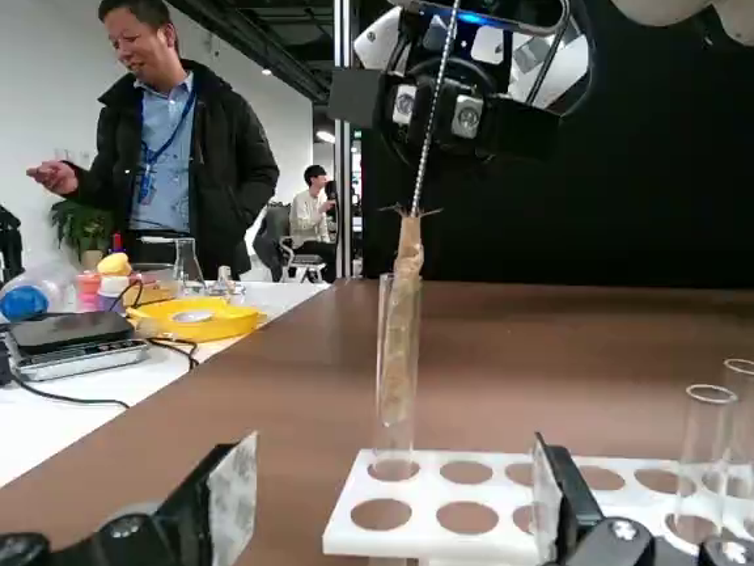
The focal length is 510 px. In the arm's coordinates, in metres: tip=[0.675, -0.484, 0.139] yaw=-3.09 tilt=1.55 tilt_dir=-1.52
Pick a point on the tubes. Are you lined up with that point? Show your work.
Tubes: pixel (704, 459)
Spot straight below the gripper: below the image
Gap right in the image ≈ 0.106 m
Gap up in the image ≈ 0.021 m
Image right, in the arm's axes = (cos(yaw), sin(yaw)) = (cos(-3.09), sin(-3.09)) = (-0.999, -0.052)
Image up, in the arm's axes = (-sin(yaw), cos(yaw)) = (0.052, -0.999)
Move = gap right × image right + gap up × image up = 0.106 × (-0.999, -0.052) + 0.021 × (0.052, -0.999) = (-0.105, -0.026) m
Target = tip + move = (0.675, -0.484) + (-0.105, -0.026) = (0.570, -0.510) m
Distance to move = √((-0.105)² + (-0.026)²) = 0.108 m
Lined up (within 0.02 m)? 0.108 ≥ 0.02, so no
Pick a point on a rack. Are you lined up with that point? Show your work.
Rack: pixel (439, 509)
Spot straight below the gripper: below the image
Gap right in the image ≈ 0.014 m
Gap up in the image ≈ 0.034 m
Image right, in the arm's axes = (cos(yaw), sin(yaw)) = (cos(-3.09), sin(-3.09)) = (-0.999, -0.052)
Image up, in the arm's axes = (-sin(yaw), cos(yaw)) = (0.052, -0.999)
Move = gap right × image right + gap up × image up = 0.014 × (-0.999, -0.052) + 0.034 × (0.052, -0.999) = (-0.012, -0.035) m
Target = tip + move = (0.675, -0.484) + (-0.012, -0.035) = (0.663, -0.519) m
Distance to move = √((-0.012)² + (-0.035)²) = 0.037 m
Lined up (within 0.02 m)? 0.037 ≥ 0.02, so no
